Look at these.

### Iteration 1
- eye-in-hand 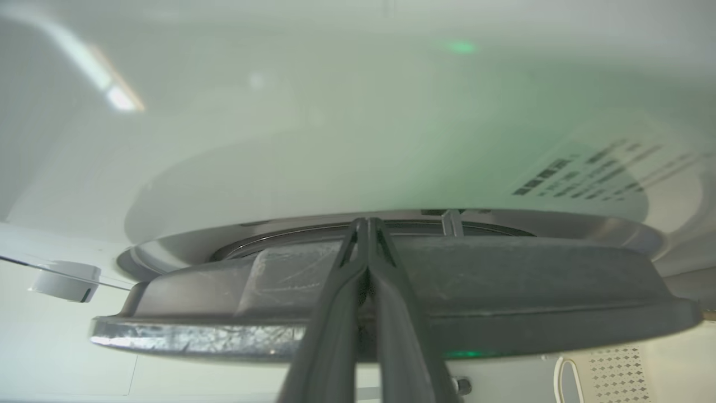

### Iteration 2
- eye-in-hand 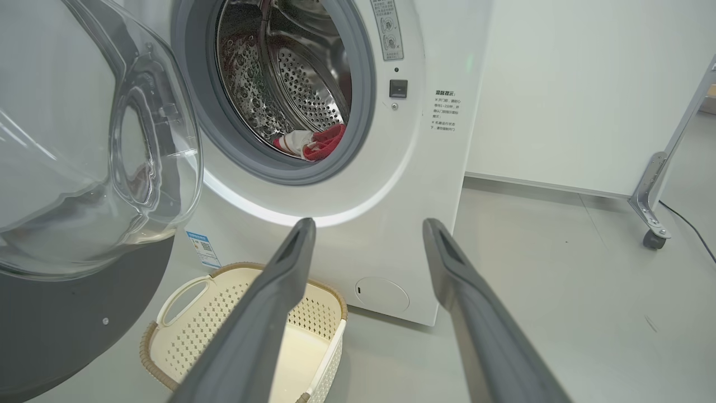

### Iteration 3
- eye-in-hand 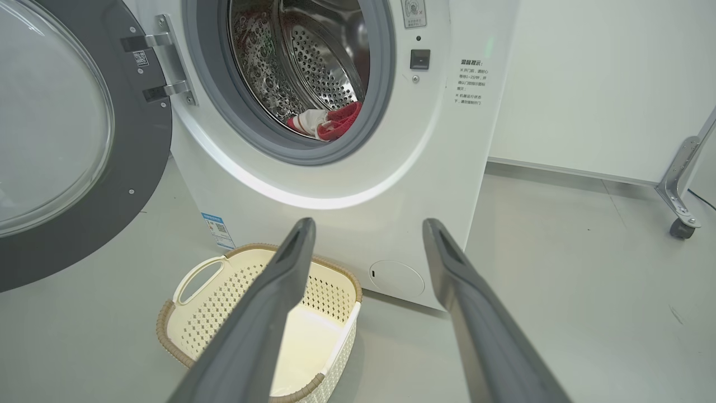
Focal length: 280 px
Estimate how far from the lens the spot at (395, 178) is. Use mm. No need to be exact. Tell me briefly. Approximately 379 millimeters.
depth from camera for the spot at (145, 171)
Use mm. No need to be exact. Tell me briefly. Close to 401 millimeters.
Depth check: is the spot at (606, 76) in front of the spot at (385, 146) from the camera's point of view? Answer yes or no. no
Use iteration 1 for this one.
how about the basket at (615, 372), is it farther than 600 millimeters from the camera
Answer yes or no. no
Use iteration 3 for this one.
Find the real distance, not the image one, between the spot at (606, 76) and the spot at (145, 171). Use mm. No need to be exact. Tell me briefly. About 1017 millimeters apart.
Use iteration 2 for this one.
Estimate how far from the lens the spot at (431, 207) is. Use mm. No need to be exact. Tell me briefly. I'd say 372 millimeters.
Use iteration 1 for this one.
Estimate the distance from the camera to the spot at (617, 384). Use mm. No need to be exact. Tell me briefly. Roughly 317 millimeters.
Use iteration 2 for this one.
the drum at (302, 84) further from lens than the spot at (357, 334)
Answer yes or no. yes
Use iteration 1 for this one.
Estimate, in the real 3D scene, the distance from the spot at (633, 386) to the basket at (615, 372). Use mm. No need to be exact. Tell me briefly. Best guess: 42 millimeters.
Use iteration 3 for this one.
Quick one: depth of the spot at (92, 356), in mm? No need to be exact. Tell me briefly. Its depth is about 472 millimeters.
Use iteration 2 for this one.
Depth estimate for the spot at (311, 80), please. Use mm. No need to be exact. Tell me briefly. Around 714 millimeters.
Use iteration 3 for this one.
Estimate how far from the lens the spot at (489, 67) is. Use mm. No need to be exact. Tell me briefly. Depth: 267 millimeters.
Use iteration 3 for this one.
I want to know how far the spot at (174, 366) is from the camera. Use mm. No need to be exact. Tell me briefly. It's about 461 millimeters away.
